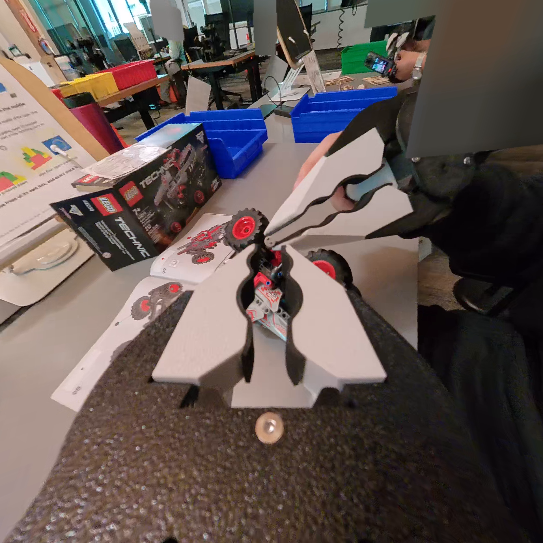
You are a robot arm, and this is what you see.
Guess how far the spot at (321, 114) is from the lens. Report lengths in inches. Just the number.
24.7
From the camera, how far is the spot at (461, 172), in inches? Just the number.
6.4
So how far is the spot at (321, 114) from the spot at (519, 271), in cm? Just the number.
58.1
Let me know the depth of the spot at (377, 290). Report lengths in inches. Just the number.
12.5
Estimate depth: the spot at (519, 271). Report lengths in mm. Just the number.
266
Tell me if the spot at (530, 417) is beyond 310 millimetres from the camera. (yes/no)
no
